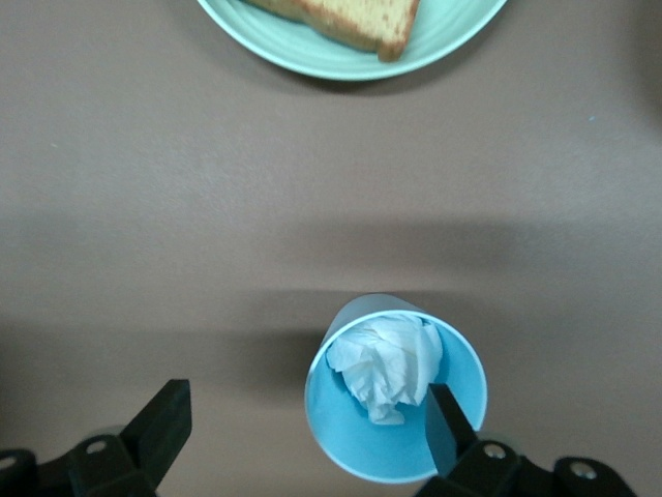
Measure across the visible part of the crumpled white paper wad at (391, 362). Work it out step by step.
Actual size ≈ 5.5 cm
Endpoints: (351, 394), (435, 330)
Apparent size = √((435 − 351)² + (394 − 330)²) = 106 px
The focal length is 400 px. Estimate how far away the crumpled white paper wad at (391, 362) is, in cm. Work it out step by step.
Distance = focal length × actual size / apparent size = 400 × 5.5 / 106 = 20.8 cm
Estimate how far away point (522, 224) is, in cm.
24.5
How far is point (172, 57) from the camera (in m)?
0.233
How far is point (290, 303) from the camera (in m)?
0.248
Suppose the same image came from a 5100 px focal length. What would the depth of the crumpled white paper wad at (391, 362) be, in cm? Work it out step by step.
Distance = focal length × actual size / apparent size = 5100 × 5.5 / 106 = 264.6 cm
